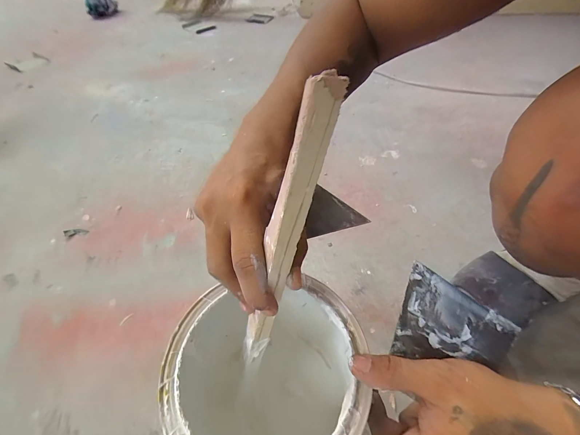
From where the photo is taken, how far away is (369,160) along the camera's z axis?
2.343 feet

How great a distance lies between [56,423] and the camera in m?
0.37

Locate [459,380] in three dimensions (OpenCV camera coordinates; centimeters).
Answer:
(11.4, 11.0, 19.0)

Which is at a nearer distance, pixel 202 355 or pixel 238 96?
pixel 202 355

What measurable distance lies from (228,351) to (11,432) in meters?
0.29

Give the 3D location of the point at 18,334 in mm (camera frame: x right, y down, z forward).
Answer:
(-427, 184, 444)

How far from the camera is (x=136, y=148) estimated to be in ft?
2.52

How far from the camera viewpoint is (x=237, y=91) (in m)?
0.98

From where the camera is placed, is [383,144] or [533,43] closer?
[383,144]

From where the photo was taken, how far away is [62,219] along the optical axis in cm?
61.1

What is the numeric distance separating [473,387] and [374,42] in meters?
0.32

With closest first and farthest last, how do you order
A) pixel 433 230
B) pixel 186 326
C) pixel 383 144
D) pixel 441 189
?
pixel 186 326, pixel 433 230, pixel 441 189, pixel 383 144

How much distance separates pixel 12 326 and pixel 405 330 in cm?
58.9

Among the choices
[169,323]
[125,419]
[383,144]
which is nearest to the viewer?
[125,419]

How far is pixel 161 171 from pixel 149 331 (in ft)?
1.30

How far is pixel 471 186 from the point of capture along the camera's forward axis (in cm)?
60.6

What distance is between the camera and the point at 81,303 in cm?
47.3

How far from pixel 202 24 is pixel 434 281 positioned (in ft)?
5.95

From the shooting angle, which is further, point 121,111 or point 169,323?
point 121,111

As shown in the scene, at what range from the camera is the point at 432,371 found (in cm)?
19.7

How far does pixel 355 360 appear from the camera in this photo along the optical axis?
0.21 m

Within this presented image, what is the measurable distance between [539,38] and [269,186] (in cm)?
115.4

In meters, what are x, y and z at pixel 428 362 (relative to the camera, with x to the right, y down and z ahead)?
(0.099, 0.104, 0.203)
